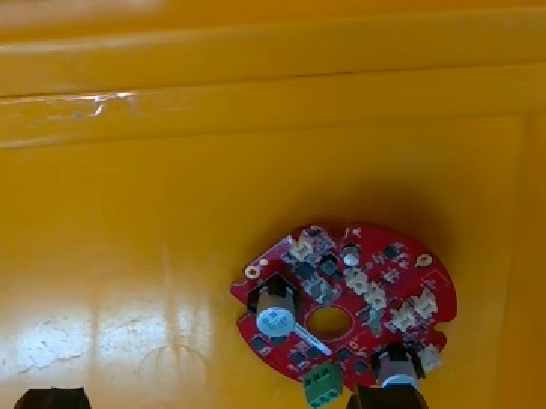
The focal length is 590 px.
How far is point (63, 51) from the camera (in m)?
0.155
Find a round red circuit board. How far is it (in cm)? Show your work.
Position in the image: (345, 319)
Edges: (247, 311), (454, 299)
Size in pixels = √((454 − 247)² + (311 − 299)²) = 207 px
True size ≈ 8.6 cm
Distance = focal length × true size ÷ size in pixels = 590 × 8.6 ÷ 207 = 24.5 cm
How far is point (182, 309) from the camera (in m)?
0.258
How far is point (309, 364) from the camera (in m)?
0.263
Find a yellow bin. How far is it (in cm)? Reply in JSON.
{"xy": [104, 263], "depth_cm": 24.9}
